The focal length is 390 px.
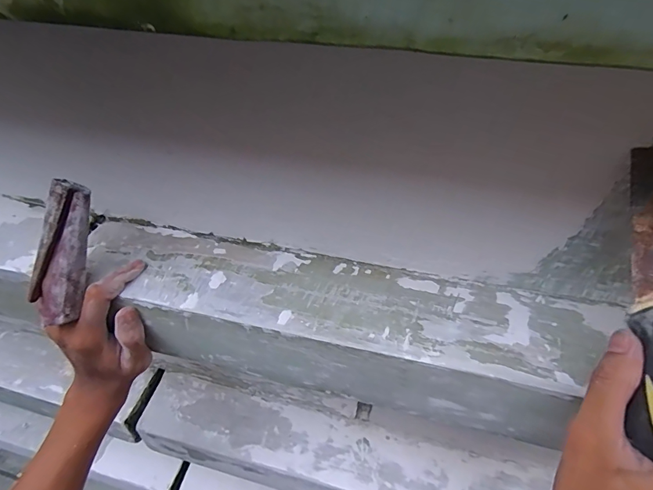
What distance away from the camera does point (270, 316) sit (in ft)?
0.975

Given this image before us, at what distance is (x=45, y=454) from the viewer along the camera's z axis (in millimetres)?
320

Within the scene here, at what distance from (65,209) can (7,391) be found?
417 millimetres

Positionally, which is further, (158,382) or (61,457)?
(158,382)

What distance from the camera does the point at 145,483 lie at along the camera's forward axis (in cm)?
68.9

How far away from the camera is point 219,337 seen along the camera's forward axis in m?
0.310

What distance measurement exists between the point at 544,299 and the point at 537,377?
0.251 ft

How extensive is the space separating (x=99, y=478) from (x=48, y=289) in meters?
0.604

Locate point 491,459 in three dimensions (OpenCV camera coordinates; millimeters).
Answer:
(198, 261, 501)

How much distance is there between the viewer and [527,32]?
131 millimetres

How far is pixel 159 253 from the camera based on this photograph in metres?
0.341

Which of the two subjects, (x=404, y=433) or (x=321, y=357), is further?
(x=404, y=433)

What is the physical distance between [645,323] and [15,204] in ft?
1.711

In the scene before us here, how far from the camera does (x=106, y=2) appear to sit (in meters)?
0.146

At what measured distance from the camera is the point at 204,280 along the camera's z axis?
0.321 meters

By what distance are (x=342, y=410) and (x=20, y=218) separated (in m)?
0.431

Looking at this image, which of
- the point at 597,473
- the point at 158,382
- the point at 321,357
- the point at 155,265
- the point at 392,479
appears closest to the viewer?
the point at 597,473

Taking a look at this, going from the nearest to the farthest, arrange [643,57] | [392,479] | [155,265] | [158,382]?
1. [643,57]
2. [155,265]
3. [392,479]
4. [158,382]

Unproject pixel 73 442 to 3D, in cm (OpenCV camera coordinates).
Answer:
(-21.9, 17.1, 32.2)

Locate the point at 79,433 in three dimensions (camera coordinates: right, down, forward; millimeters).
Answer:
(-216, 165, 326)

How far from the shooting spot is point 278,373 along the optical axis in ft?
1.070

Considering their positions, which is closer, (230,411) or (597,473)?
(597,473)

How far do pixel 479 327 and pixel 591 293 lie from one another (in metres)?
0.095
